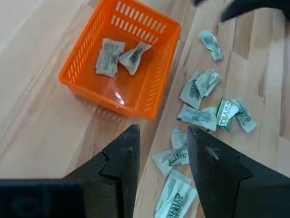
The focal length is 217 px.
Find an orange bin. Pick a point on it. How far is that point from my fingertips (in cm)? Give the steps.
Where the fingertips would meet: pixel (166, 138), depth ~ 11.0 cm
Orange bin: pixel (121, 56), depth ~ 30.7 cm
Forward = object depth - fingertip depth = 30.7 - 11.0 = 19.7 cm
Right of the fingertips ~ -4.7 cm
Down from the fingertips ~ -8.1 cm
Straight-line distance = sqrt(forward**2 + right**2 + down**2) = sqrt(19.7**2 + (-4.7)**2 + (-8.1)**2) = 21.8 cm
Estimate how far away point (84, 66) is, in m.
0.286
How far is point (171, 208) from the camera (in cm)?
26.4
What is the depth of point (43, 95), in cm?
26.2
